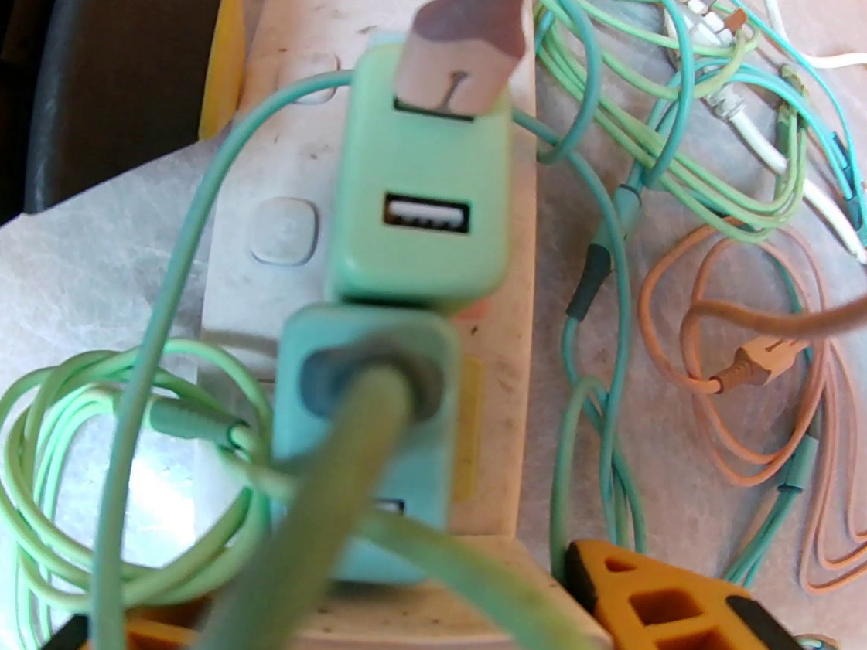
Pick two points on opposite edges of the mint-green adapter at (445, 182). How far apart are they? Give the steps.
Real size: about 2.4 cm
Edge pixels: (340, 168), (510, 191)
Apparent size = sqrt((510 - 340)^2 + (191 - 168)^2) = 172 px
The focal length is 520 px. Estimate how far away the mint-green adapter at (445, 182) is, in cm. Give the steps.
Distance from the camera = focal length * real size / apparent size = 520 * 2.4 / 172 = 7.3 cm
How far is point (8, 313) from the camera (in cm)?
14.0
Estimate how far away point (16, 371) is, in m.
0.138
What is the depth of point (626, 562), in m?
0.073
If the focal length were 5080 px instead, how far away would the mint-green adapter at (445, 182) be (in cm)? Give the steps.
Distance from the camera = focal length * real size / apparent size = 5080 * 2.4 / 172 = 70.9 cm
